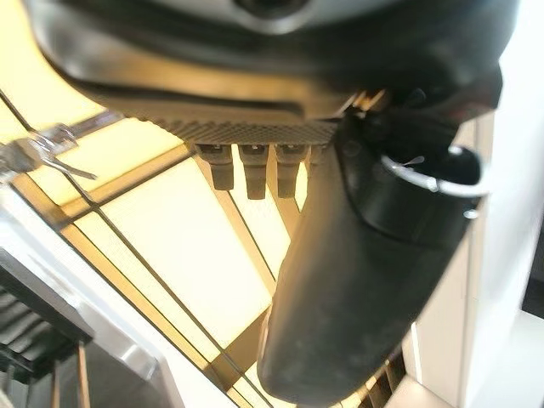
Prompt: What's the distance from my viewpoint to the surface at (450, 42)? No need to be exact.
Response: Approx. 0.04 metres.

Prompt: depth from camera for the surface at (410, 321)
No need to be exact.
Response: Approx. 0.06 metres.

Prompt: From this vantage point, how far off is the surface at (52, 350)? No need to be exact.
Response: Approx. 0.36 metres.

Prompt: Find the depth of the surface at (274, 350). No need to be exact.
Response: Approx. 0.09 metres.

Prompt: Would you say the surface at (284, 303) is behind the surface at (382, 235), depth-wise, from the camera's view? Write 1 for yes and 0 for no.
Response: 1

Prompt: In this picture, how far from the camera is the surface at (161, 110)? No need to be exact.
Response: Approx. 0.06 metres.

